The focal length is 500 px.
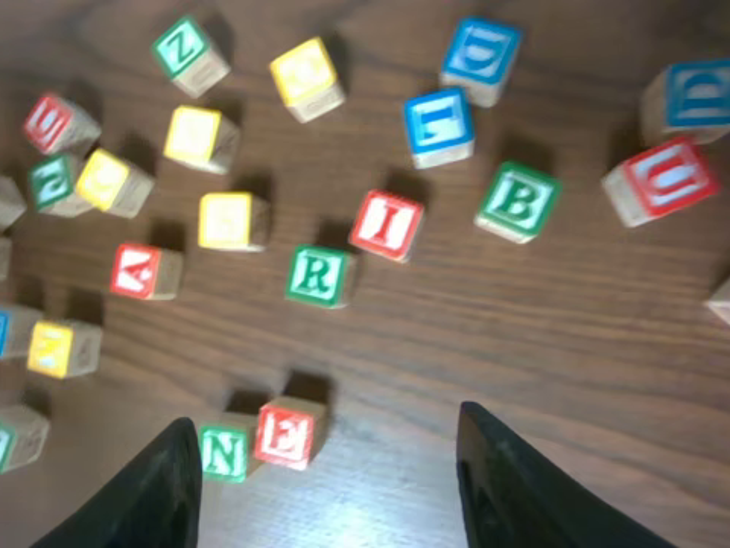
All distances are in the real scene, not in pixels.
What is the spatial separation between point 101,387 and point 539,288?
28.6cm

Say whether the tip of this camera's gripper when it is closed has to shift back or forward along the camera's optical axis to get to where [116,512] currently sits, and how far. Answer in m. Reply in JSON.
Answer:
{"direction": "back", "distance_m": 0.036}

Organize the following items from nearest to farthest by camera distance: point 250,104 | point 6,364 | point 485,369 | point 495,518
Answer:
1. point 495,518
2. point 485,369
3. point 250,104
4. point 6,364

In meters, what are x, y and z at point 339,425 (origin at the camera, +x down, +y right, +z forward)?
(0.089, -0.015, 0.291)

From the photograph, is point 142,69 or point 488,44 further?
point 142,69

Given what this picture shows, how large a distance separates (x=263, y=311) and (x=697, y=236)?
9.31 inches

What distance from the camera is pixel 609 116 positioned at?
0.901 feet

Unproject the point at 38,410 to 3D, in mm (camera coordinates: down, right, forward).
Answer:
(98, -233, 329)

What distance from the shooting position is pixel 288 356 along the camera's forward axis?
299 millimetres

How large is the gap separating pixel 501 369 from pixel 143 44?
1.032ft

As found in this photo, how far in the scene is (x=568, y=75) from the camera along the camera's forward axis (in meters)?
0.279

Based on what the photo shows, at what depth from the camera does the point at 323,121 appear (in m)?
0.302

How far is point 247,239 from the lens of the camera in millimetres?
276

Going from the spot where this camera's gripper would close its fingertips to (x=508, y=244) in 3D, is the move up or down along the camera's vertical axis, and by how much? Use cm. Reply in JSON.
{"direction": "up", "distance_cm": 5.1}

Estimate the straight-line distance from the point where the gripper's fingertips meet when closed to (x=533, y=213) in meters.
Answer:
0.191

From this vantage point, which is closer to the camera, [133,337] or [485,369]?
[485,369]

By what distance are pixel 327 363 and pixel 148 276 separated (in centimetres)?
12.0

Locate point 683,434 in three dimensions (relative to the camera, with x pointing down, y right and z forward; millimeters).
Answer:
(80, 158, 262)

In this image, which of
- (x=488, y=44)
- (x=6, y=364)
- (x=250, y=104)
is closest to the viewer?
(x=488, y=44)

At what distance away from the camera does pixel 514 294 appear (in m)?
0.278

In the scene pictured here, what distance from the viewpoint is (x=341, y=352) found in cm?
29.3

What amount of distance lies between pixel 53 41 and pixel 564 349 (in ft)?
1.322

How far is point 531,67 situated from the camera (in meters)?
0.283

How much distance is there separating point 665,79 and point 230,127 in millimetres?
229

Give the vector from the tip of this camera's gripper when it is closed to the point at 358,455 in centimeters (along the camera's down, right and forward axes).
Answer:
(7.2, 0.5, 19.5)

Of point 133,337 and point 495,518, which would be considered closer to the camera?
point 495,518

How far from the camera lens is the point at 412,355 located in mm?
286
